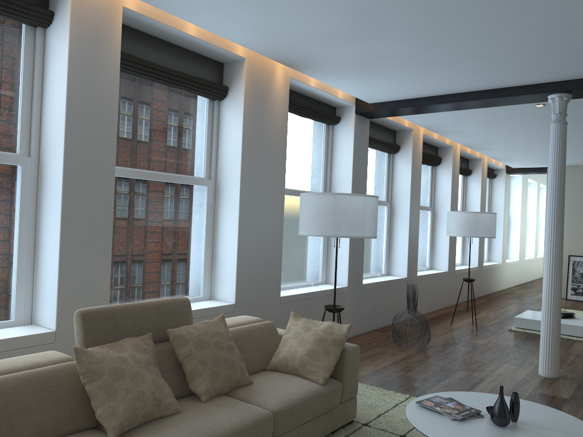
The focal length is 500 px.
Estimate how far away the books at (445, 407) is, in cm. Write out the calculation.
Endpoints: (416, 401), (483, 415)
True span ≈ 40.2 cm
Span in the image = √((483 − 416)² + (415 − 401)²) = 68 px
Distance from the camera = focal length × true span ÷ span in the image = 500 × 40.2 ÷ 68 = 295.6 cm
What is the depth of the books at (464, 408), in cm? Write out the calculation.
Endpoints: (442, 413), (481, 413)
True span ≈ 23.4 cm
Span in the image = 481 − 442 = 39 px
Distance from the camera = focal length × true span ÷ span in the image = 500 × 23.4 ÷ 39 = 300.0 cm
